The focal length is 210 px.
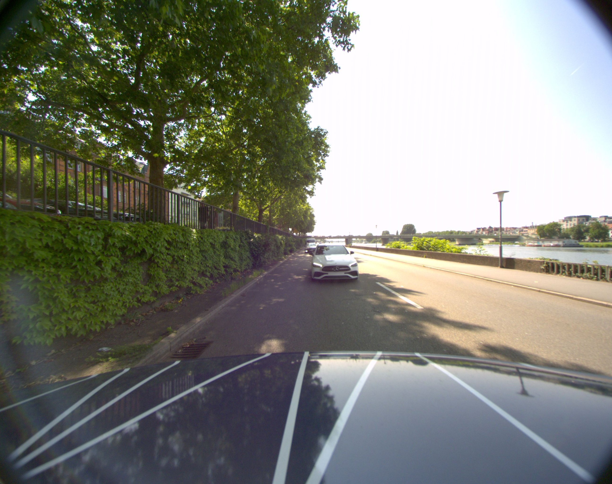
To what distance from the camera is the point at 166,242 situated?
16.1ft

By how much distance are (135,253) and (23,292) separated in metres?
1.54

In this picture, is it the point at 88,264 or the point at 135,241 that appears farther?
the point at 135,241

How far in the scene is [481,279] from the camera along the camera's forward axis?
887 centimetres

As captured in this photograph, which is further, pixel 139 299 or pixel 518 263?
pixel 518 263

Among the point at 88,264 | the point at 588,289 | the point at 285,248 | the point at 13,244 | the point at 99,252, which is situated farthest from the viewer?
the point at 285,248

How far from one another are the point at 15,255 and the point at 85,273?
2.69 feet

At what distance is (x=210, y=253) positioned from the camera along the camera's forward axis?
7.14m

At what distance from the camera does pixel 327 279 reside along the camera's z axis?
27.2 ft

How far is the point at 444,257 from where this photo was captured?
15.7 metres

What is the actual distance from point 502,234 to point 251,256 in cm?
1297

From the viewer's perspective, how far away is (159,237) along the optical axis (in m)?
4.58

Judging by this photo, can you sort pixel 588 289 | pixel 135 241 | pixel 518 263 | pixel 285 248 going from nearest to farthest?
pixel 135 241 < pixel 588 289 < pixel 518 263 < pixel 285 248

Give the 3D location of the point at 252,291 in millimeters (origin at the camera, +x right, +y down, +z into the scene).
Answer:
(-1911, 1652, 7517)

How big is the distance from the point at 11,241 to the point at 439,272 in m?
13.5

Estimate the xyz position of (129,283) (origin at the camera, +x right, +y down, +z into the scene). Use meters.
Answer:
(-3.25, 0.71, 3.93)

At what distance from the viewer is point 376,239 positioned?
3155cm

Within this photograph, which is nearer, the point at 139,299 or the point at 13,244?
the point at 13,244

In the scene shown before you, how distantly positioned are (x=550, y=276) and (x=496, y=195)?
180 inches

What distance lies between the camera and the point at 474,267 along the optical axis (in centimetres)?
1242

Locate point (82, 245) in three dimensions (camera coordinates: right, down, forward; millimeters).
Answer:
(-3211, 18, 3068)

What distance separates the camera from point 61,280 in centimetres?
293

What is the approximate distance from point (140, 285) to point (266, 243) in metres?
9.62
